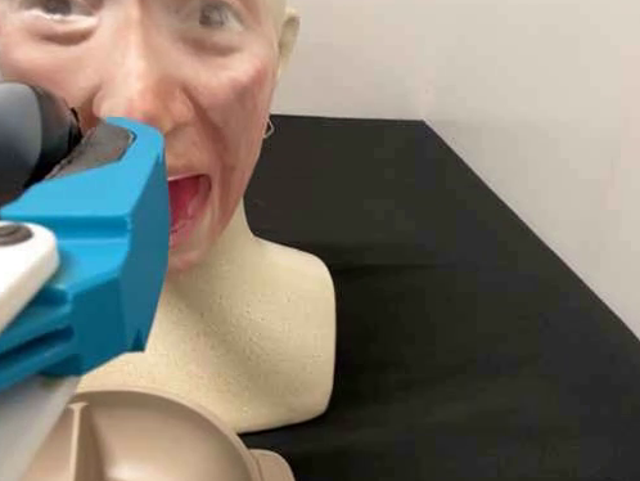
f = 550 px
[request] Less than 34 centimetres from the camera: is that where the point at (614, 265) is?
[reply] no
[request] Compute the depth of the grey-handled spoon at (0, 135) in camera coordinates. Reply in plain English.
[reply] Estimated at 9.1 centimetres.
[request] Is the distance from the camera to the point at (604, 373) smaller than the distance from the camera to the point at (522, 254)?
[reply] yes
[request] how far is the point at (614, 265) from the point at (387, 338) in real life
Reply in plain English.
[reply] 21.3 centimetres or so.
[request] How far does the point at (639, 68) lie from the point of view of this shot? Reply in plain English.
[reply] The depth is 44.1 centimetres.
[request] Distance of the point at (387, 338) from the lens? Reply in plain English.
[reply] It's about 43.2 centimetres away.
